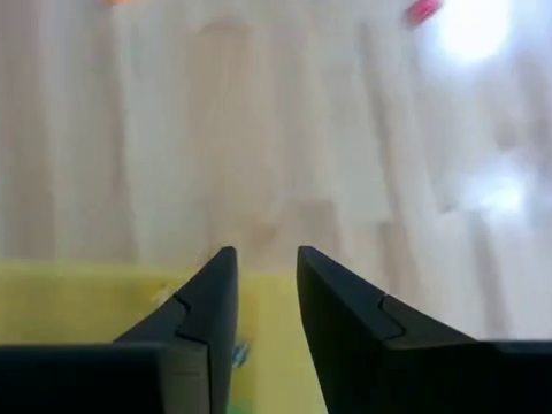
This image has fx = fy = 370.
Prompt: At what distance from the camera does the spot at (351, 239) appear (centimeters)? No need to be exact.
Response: 27 cm

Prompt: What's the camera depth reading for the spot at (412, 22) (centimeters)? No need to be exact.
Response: 31 cm

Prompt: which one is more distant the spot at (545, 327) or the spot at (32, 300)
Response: The spot at (545, 327)

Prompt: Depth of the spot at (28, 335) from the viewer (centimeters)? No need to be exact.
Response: 19 cm

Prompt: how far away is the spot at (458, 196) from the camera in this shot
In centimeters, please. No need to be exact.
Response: 30 cm

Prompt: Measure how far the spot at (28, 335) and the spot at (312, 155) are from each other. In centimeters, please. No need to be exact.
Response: 20 cm

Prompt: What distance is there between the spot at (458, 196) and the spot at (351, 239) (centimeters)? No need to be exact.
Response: 10 cm

